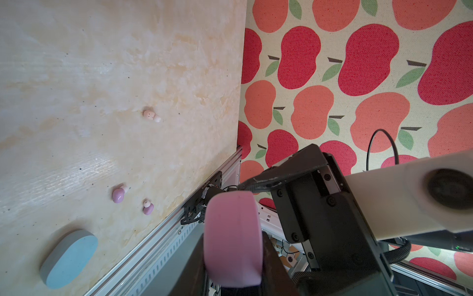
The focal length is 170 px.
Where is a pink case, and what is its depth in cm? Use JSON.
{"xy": [232, 231], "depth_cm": 7.2}
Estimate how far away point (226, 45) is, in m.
0.48
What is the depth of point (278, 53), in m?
0.61
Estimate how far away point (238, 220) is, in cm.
7.4
